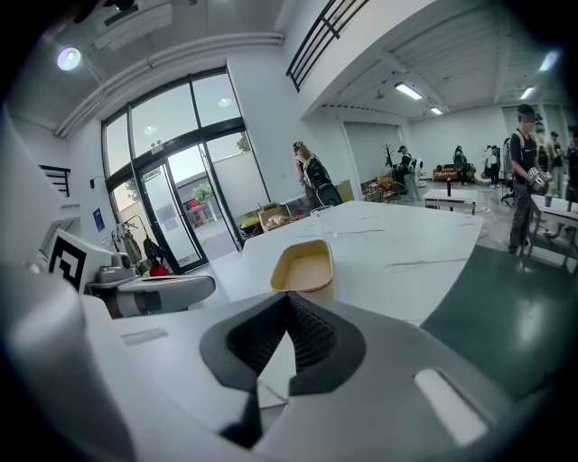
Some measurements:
Query: The spot at pixel [273, 153] from the spot at pixel [188, 129], distance, in metres? Leave out the unit.
Result: 1.91
Query: What's the camera depth reading for the spot at pixel [223, 126], in metres? Leave out the unit.
Result: 2.29
Query: Which of the spot at pixel [329, 180] and the spot at pixel [343, 254] is the camera farther from?
Result: spot at pixel [329, 180]
Query: Range to the spot at pixel [328, 162], in metres? Leave out the unit.
Result: 2.88
Query: distance camera the spot at pixel [188, 129]
Use metres. Leave out the unit.
Result: 2.08
Query: camera to the spot at pixel [273, 153] distance pls
Use metres. Leave out the unit.
Result: 2.58
